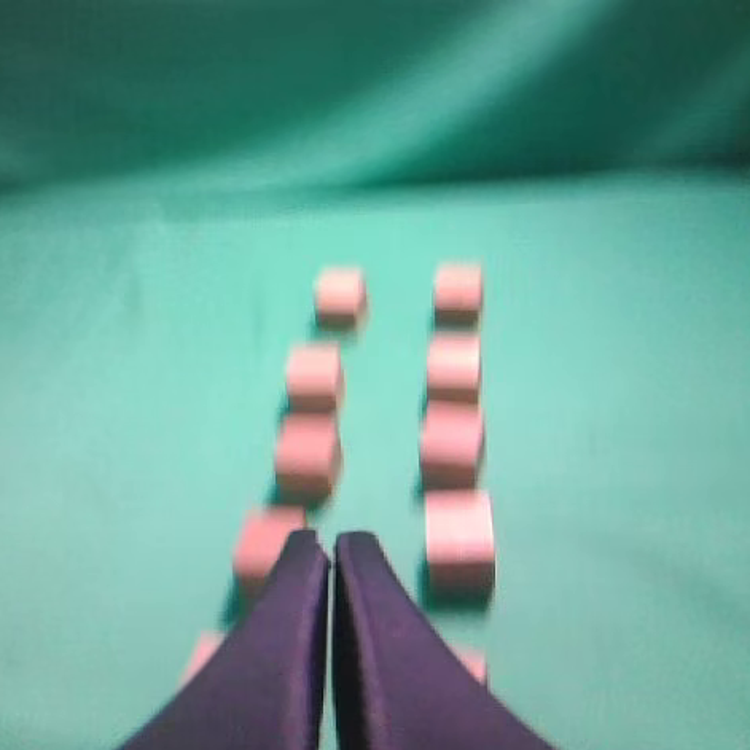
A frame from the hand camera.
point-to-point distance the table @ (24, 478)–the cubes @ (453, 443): 24 centimetres
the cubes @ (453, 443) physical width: 3 centimetres
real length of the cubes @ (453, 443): 4 centimetres
